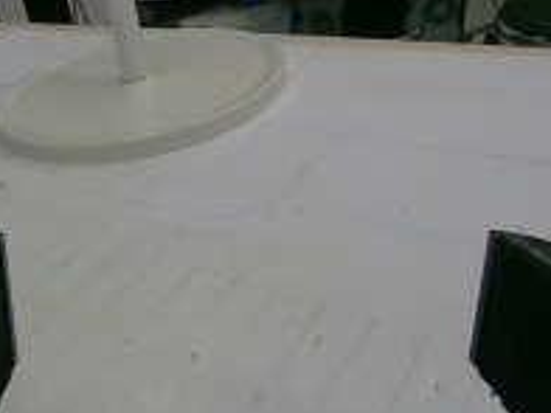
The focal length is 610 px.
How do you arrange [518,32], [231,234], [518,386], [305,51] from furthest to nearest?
1. [518,32]
2. [305,51]
3. [231,234]
4. [518,386]

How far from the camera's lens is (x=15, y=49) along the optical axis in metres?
0.576

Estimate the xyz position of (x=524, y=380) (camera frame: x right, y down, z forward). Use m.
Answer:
(0.037, 0.027, 0.098)

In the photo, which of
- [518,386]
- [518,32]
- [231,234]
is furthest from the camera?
[518,32]

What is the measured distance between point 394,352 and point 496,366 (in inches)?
4.26

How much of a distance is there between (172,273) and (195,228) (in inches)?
1.32

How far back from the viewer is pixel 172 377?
0.208 metres

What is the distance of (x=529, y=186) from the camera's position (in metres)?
0.291

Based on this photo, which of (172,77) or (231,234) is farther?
(172,77)

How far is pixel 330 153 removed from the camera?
33.5 centimetres

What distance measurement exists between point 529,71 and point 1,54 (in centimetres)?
45.0

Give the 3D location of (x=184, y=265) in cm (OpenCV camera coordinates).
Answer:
(-4.0, 2.6, 26.1)

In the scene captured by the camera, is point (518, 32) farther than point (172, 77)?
Yes

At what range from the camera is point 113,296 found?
248 mm

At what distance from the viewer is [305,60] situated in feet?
1.487

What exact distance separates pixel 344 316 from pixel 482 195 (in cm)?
9.8

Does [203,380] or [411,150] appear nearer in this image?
[203,380]

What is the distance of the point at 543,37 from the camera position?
3.487ft

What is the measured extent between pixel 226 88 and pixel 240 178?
0.097 metres

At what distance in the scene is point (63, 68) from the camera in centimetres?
47.1

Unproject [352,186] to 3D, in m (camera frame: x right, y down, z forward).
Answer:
(0.036, -0.009, 0.304)

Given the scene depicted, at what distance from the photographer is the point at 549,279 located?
3.62 inches

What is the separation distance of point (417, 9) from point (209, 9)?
1217 mm
